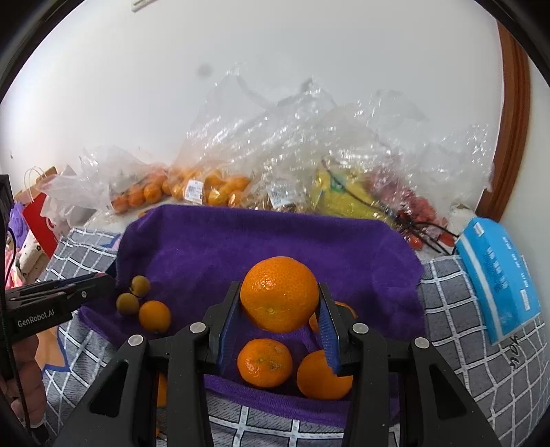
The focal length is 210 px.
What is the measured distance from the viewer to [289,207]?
296 millimetres

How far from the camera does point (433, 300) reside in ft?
0.605

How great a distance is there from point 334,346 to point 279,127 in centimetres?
31.7

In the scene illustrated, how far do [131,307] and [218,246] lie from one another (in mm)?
137

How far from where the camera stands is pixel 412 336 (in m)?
0.119

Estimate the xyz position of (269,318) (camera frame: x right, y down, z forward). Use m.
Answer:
(-0.004, 0.040, 0.095)

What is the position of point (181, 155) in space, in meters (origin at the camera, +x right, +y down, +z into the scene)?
(-0.179, -0.145, 0.342)

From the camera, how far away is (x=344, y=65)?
0.259 m

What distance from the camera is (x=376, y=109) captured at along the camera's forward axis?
169mm

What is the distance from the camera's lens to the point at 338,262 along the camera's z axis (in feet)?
0.783

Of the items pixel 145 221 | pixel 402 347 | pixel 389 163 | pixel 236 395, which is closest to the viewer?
pixel 402 347

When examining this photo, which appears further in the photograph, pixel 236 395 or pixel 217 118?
pixel 217 118

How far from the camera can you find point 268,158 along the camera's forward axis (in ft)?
1.055

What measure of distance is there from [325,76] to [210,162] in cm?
25.0

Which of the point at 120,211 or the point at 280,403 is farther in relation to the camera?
the point at 120,211

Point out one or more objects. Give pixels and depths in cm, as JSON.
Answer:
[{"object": "big orange", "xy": [279, 297], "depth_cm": 9.4}]

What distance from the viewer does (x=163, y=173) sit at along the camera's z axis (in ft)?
1.308

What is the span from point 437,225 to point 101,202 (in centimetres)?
52.6
